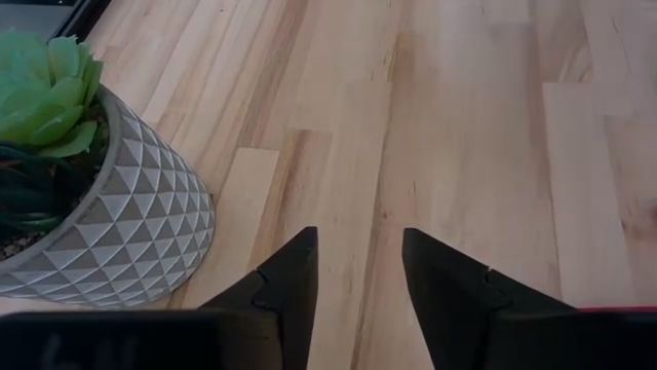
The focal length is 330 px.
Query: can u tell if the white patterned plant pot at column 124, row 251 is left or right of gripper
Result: left
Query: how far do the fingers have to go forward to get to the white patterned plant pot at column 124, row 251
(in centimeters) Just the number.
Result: 7
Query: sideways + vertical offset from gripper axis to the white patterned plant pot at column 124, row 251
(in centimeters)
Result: 13 to the left, 5 down
